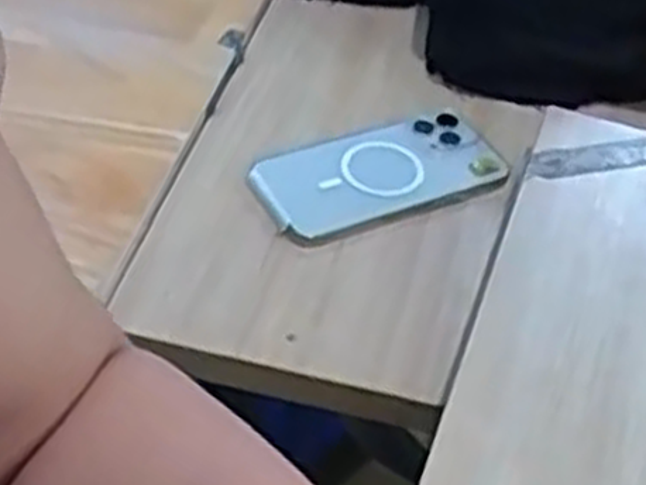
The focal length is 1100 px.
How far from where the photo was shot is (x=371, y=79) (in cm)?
78.5

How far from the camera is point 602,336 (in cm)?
58.2

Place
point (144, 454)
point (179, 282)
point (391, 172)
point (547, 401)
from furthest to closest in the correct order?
point (391, 172)
point (179, 282)
point (547, 401)
point (144, 454)

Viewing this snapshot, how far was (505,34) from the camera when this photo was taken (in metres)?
0.80

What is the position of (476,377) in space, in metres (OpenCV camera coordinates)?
(0.077, 0.068, 0.558)

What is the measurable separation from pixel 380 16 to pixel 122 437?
567mm

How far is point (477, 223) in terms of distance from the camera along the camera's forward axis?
2.286 ft

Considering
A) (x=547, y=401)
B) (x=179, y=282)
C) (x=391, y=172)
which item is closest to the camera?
(x=547, y=401)

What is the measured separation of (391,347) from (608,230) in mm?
151

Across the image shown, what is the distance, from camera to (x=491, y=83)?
2.649ft

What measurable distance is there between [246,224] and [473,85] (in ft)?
0.76

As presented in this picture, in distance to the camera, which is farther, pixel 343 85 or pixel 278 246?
pixel 343 85

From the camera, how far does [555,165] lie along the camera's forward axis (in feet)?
2.21

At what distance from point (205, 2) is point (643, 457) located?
491 millimetres

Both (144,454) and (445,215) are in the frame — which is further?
(445,215)

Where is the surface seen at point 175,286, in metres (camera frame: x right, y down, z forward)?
(-0.083, 0.025, 0.628)

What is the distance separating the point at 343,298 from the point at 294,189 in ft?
0.29

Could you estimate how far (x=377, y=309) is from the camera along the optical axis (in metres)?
0.63

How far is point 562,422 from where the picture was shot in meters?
0.54

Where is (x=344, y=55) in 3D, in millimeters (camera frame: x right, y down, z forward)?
(16, -137, 801)

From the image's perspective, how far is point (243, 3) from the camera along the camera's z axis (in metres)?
0.84

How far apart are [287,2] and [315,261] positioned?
27.8 cm

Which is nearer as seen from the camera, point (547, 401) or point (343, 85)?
point (547, 401)
